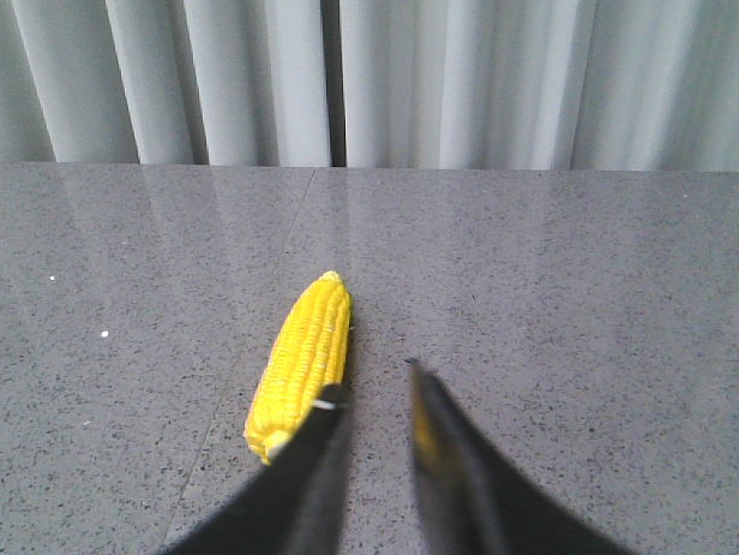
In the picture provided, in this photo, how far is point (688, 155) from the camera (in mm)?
717

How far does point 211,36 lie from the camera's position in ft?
2.21

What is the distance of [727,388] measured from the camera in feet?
1.29

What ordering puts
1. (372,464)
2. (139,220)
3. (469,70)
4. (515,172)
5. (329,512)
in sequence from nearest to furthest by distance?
1. (329,512)
2. (372,464)
3. (139,220)
4. (469,70)
5. (515,172)

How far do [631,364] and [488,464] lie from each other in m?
0.38

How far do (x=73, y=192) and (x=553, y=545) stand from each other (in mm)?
726

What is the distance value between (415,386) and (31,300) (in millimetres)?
482

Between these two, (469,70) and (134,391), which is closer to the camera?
(134,391)

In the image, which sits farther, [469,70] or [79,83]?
[79,83]

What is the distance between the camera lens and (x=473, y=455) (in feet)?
0.28

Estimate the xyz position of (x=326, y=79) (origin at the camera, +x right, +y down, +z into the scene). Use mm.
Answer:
(-51, -237, 706)

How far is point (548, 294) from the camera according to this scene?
1.609 feet

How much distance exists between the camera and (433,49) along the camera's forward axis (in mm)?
664

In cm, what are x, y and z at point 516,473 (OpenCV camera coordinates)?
(1.9, 2.6, 7.8)

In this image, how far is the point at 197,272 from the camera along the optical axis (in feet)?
1.74

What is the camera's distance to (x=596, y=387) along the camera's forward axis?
398 mm

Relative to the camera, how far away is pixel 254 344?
0.44 m

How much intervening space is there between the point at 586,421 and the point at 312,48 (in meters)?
0.51

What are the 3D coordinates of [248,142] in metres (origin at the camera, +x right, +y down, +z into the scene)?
(-0.155, -0.173, 0.756)

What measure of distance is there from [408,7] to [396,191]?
7.89 inches

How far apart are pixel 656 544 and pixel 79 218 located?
1.933ft

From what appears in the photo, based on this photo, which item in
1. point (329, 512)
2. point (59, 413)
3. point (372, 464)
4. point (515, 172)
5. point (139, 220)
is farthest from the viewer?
point (515, 172)

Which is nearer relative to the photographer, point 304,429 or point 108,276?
point 304,429
